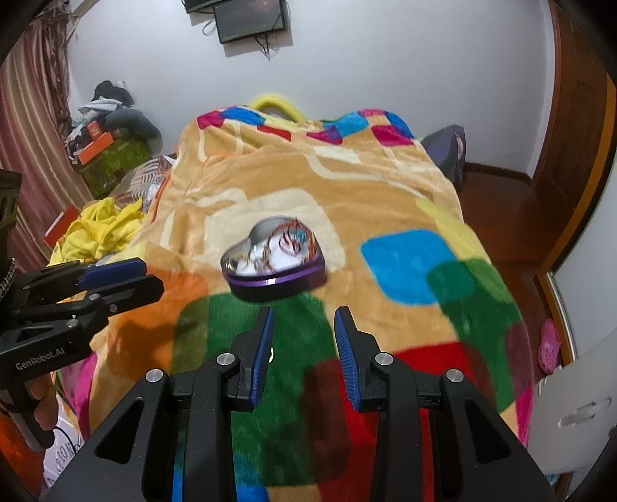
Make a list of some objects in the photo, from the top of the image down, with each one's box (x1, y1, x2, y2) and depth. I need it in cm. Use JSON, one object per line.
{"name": "yellow curved tube", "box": [249, 94, 307, 123], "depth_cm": 123.4}
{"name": "colorful patterned blanket", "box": [61, 107, 533, 502], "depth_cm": 24.4}
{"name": "dark gray bag", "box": [421, 125, 466, 192], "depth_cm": 107.9}
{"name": "green box", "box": [80, 138, 151, 199], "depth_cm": 116.2}
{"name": "heart-shaped tin box", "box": [221, 216, 326, 302], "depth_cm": 23.8}

